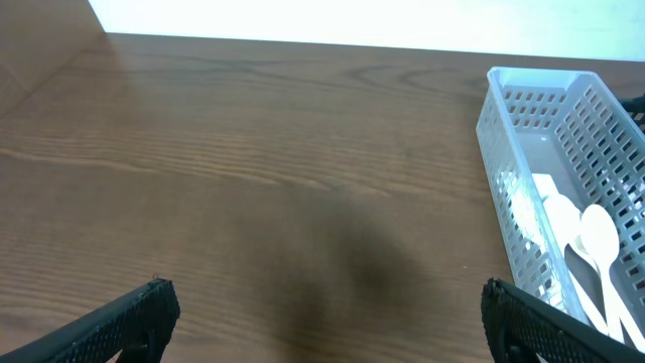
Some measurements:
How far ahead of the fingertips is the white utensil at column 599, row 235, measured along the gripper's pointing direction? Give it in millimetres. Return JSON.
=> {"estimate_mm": 203}
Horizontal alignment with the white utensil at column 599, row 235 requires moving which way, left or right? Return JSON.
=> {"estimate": "right"}
